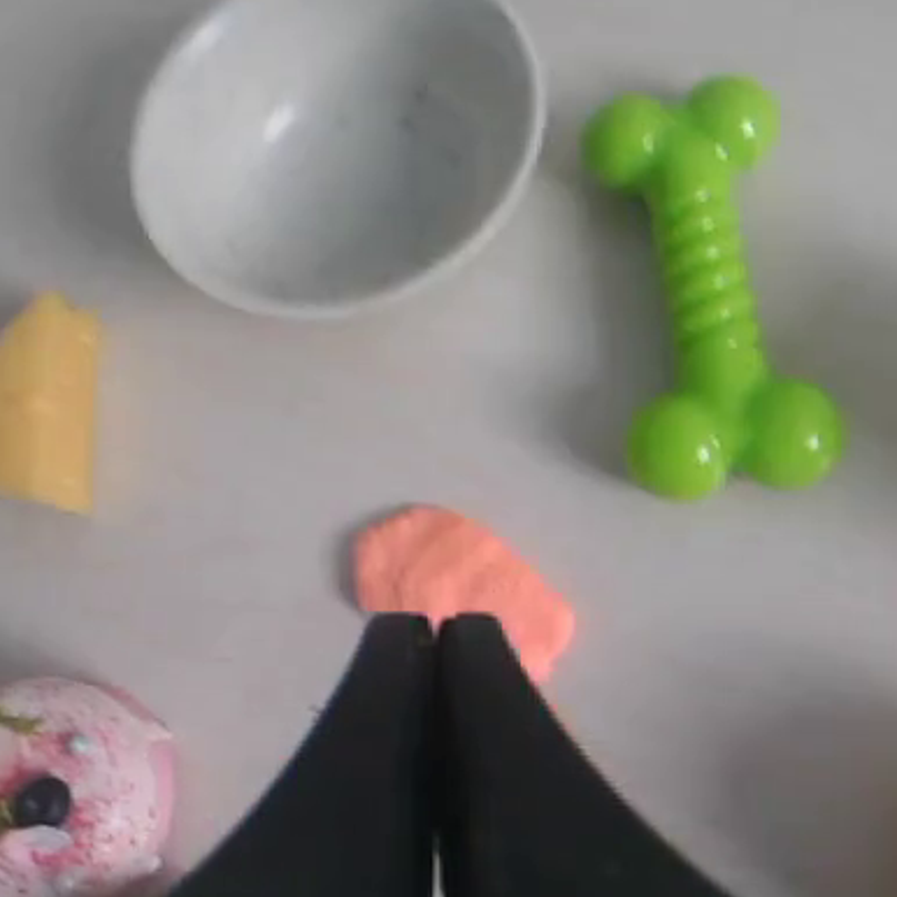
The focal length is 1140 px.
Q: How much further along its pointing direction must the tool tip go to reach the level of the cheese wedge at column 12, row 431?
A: 8.8 inches
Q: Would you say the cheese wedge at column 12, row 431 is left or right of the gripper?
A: left
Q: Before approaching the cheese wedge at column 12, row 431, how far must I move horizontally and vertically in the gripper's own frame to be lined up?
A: left: 4.9 inches; down: 2.5 inches
